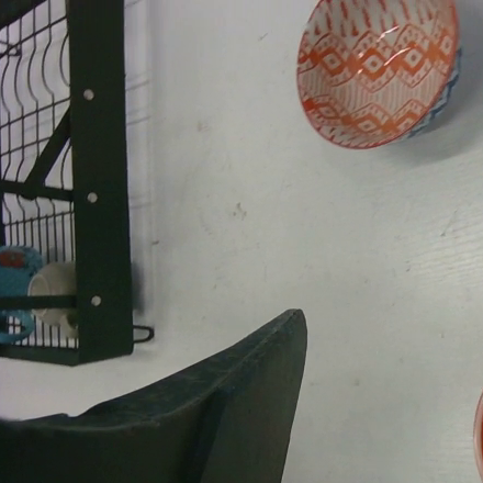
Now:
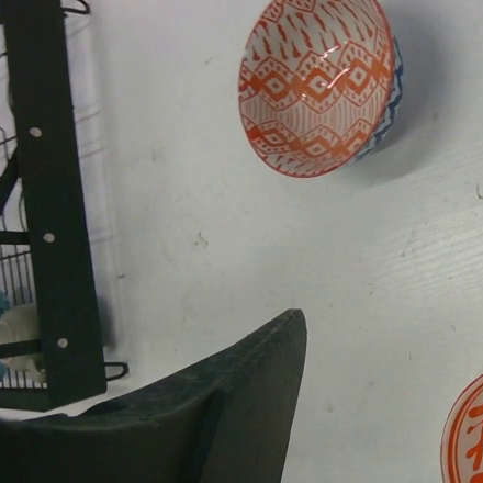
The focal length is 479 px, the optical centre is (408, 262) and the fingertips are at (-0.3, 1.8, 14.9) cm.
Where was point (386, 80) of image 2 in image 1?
[441, 62]
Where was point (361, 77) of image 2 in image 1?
[416, 59]
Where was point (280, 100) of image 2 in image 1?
[335, 76]
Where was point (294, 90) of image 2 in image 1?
[350, 67]
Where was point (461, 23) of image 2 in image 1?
out of view
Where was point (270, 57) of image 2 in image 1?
[330, 33]
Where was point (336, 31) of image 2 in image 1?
[396, 12]
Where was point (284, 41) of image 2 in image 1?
[345, 18]
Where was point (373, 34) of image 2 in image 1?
[433, 17]
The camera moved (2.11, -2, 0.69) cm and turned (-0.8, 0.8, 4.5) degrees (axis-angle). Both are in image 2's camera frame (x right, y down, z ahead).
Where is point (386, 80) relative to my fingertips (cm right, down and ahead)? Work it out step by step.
In image 1: (441, 62)
Lens distortion: small
Without the rotation = (441, 62) rotated by (0.8, -0.8, -4.5) degrees = (418, 53)
Disparity in x = 418 - 386 = 32 px
Pixels from centre = 418 - 408 = 10 px
Depth = (focal length * move right - pixels from centre * move ahead) / disparity = (479 * 2.11 - 10 * 0.69) / 32 = (1010.69 - 6.9) / 32 = 1003.79 / 32 = 31.4 cm
Right of the camera = (x - centre x) * depth / focal length = (386 - 408) * 31.4 / 479 = -1.4 cm
Down from the camera = (y - centre y) * depth / focal length = (80 - 262) * 31.4 / 479 = -11.9 cm
Offset = (right, down, depth) - fingertips = (-1.4, -11.9, 31.4) - (-0.3, 1.8, 14.9) = (-1.1, -13.7, 16.5) cm
Would closing now pinch that exact spot? no
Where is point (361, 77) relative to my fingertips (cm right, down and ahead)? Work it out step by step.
In image 1: (416, 59)
Lens distortion: small
Without the rotation = (416, 59) rotated by (0.8, -0.8, -4.5) degrees = (393, 51)
Disparity in x = 393 - 361 = 32 px
Pixels from centre = 393 - 408 = -15 px
Depth = (focal length * move right - pixels from centre * move ahead) / disparity = (479 * 2.11 - (-15) * 0.69) / 32 = (1010.69 - (-10.35)) / 32 = 1021.04 / 32 = 31.9 cm
Right of the camera = (x - centre x) * depth / focal length = (361 - 408) * 31.9 / 479 = -3.1 cm
Down from the camera = (y - centre y) * depth / focal length = (77 - 262) * 31.9 / 479 = -12.3 cm
Offset = (right, down, depth) - fingertips = (-3.1, -12.3, 31.9) - (-0.3, 1.8, 14.9) = (-2.8, -14.1, 17.0) cm
Would closing now pinch that exact spot? no
